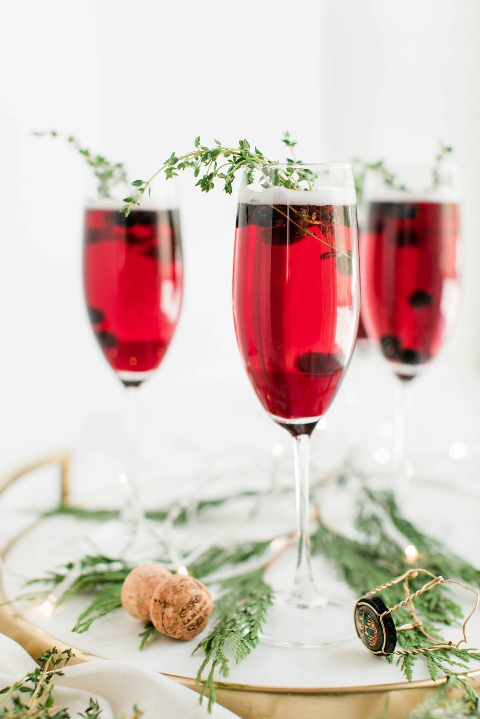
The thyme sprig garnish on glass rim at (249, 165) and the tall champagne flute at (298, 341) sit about 8.3 centimetres from each other.
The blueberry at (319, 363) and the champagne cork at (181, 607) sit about 13.0 centimetres from each other.
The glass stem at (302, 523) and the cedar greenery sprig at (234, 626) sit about 6.0 centimetres from each other.
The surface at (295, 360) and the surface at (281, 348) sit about 0.9 centimetres from each other.
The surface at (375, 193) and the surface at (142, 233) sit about 15.7 centimetres from each other.
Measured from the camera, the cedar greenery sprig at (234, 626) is 52.4 centimetres away.
